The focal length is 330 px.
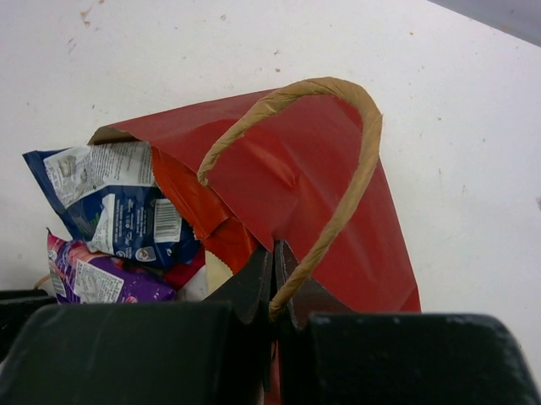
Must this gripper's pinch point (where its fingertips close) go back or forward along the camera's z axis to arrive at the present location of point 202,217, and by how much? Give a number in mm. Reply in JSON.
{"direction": "forward", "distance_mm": 55}

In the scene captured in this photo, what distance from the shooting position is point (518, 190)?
1.600 feet

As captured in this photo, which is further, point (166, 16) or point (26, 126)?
point (166, 16)

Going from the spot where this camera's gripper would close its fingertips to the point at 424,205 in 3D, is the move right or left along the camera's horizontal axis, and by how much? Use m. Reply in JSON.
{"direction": "right", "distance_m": 0.208}

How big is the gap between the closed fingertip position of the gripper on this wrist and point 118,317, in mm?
118

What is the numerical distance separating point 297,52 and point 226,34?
10.2 centimetres

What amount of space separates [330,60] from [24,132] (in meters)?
0.41

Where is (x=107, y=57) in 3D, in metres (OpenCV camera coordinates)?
(-0.226, -0.200, 0.438)

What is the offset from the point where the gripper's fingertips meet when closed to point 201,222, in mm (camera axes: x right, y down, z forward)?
(-45, -9, 55)

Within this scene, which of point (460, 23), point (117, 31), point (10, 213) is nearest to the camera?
point (10, 213)

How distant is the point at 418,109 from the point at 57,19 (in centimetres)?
51.2

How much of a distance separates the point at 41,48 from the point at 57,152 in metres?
0.21

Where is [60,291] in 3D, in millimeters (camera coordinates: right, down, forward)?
(-190, 74, 288)

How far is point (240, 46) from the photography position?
18.28 inches

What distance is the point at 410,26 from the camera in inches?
19.91

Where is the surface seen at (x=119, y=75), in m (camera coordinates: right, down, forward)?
(-0.209, -0.175, 0.436)

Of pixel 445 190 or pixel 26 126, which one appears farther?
pixel 445 190

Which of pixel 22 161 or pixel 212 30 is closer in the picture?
pixel 22 161

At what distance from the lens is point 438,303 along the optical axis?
0.45m

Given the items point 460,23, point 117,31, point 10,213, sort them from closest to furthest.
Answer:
point 10,213
point 117,31
point 460,23

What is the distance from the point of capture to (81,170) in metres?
0.30

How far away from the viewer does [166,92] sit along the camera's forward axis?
441mm

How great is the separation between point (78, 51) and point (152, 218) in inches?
11.93

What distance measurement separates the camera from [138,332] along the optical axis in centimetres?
3.2

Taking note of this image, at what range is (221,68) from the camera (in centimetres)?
45.6

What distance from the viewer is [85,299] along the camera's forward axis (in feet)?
0.90

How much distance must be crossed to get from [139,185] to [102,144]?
0.06 meters
